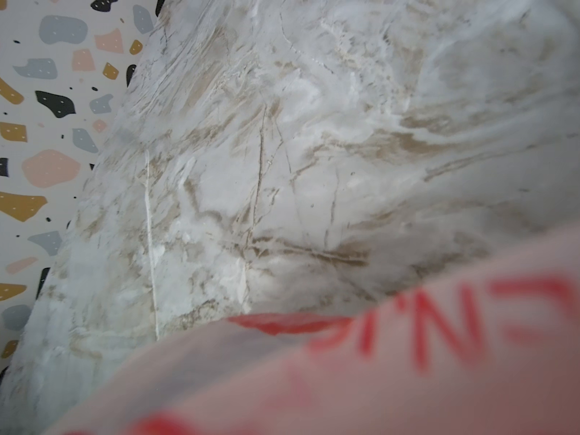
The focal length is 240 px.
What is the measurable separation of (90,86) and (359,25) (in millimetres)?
456

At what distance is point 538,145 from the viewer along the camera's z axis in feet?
0.29

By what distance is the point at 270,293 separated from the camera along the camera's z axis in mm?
145

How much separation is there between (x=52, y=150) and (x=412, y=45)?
20.04 inches

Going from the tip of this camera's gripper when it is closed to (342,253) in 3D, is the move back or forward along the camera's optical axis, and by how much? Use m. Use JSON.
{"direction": "forward", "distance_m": 0.032}

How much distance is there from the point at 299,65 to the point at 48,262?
19.47 inches

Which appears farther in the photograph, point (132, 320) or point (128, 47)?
point (128, 47)

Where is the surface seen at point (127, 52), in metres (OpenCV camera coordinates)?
(-0.279, -0.269, 0.440)

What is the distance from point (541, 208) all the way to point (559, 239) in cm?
1.2

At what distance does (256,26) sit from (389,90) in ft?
0.54

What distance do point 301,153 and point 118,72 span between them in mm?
453

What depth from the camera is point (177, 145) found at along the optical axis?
0.26 m

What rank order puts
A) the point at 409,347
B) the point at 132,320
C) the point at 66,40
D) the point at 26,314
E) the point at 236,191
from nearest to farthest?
the point at 409,347 < the point at 236,191 < the point at 132,320 < the point at 66,40 < the point at 26,314

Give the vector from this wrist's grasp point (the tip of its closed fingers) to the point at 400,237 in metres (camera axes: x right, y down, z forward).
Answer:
(0.047, -0.041, 0.017)

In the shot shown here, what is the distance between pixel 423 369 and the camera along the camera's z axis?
0.08 metres

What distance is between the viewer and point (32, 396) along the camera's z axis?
0.962 feet

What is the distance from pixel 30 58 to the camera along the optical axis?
1.199ft

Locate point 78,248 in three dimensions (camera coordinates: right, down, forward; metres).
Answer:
(-0.270, 0.037, 0.332)

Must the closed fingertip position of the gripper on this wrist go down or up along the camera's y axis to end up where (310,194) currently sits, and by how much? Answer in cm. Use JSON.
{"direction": "up", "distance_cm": 6.3}

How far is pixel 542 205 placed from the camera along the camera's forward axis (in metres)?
0.09

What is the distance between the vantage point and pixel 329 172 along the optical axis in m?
0.14

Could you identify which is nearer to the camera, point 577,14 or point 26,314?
point 577,14

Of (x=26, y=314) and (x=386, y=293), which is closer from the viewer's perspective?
(x=386, y=293)

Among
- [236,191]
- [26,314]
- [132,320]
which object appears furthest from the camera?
[26,314]

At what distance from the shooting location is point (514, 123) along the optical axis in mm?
96

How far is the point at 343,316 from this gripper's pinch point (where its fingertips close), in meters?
0.03

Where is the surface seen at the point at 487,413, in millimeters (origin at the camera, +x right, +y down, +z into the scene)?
(55, 51, 64)
